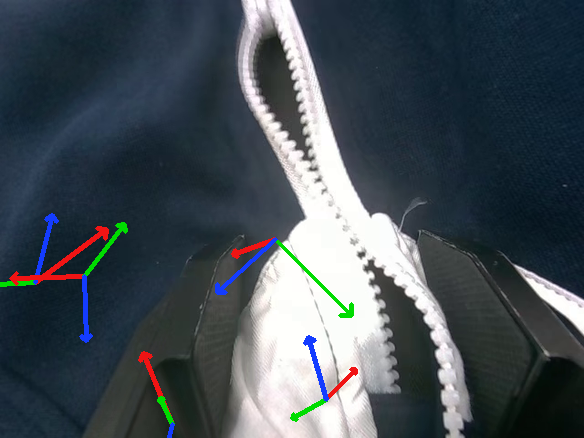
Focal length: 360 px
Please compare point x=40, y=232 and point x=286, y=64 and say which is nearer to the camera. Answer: point x=40, y=232
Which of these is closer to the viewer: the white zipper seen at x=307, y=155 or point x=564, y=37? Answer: point x=564, y=37
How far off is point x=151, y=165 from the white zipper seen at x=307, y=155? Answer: ~4.3 cm
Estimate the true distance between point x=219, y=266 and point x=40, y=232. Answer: ~4.5 cm
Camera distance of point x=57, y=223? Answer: ~8.6 cm
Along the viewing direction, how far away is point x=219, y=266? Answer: ~7.7 cm
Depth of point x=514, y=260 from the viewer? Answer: ~8.9 cm
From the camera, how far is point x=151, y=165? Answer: ~9.6 cm
